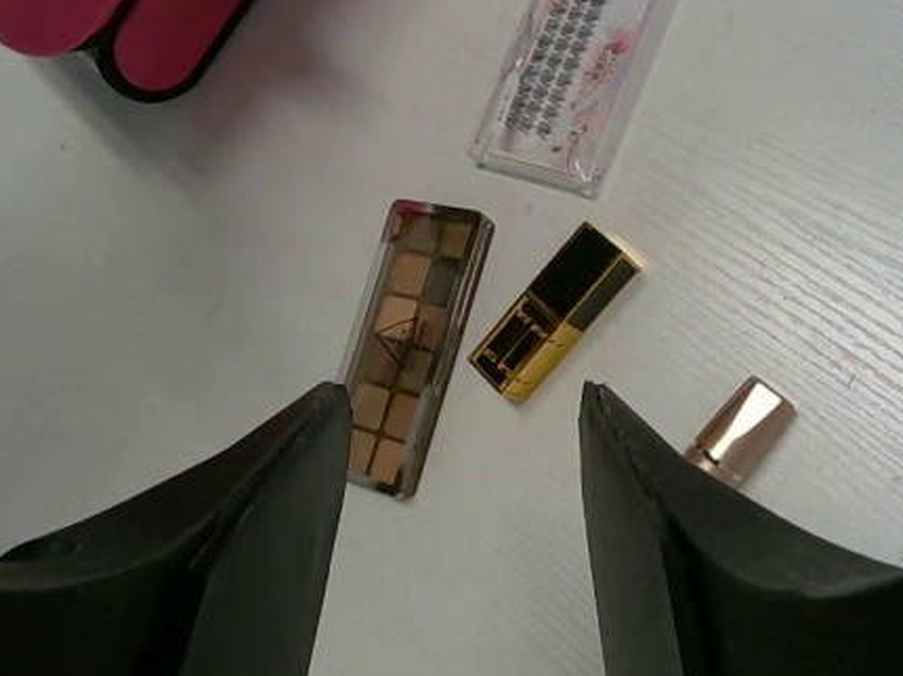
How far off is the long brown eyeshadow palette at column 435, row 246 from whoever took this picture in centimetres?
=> 37.8 cm.
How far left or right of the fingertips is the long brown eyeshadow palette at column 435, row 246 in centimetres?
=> 2.4 cm left.
